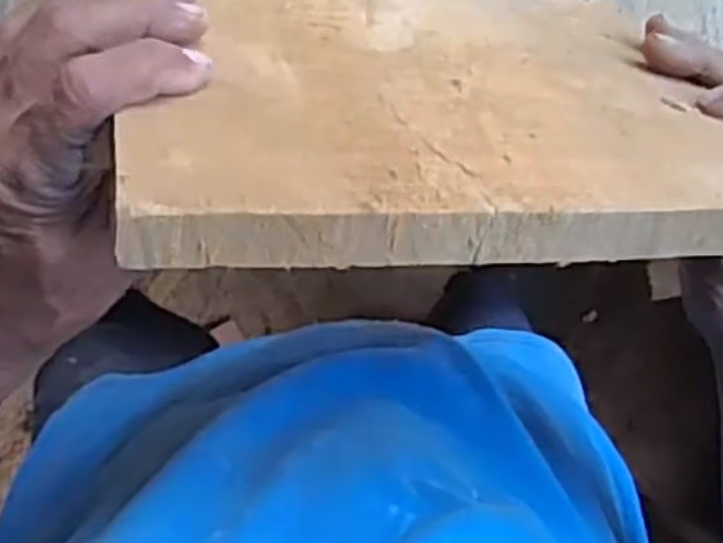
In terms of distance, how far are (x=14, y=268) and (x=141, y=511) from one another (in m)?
0.09

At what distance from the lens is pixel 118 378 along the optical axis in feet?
2.22

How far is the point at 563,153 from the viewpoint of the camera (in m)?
0.32

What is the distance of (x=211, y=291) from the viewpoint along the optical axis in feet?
4.55

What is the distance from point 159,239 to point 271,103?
2.99 inches

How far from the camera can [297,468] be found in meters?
0.36

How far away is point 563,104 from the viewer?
1.144 ft

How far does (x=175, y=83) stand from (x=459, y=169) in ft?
0.32

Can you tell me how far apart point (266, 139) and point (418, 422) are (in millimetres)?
176

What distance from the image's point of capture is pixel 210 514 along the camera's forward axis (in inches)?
13.14

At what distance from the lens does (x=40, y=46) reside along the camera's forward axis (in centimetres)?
29.6

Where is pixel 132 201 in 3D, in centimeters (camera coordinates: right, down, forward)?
(-6.1, -2.0, 25.0)

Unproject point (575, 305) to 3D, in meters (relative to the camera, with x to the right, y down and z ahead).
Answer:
(0.309, 0.045, 1.318)

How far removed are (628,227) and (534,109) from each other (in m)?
0.07

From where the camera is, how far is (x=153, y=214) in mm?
250

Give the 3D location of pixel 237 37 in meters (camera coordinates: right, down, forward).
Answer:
(-0.047, -0.090, 0.343)

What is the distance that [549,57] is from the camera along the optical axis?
0.39 meters

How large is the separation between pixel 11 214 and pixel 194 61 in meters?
0.07
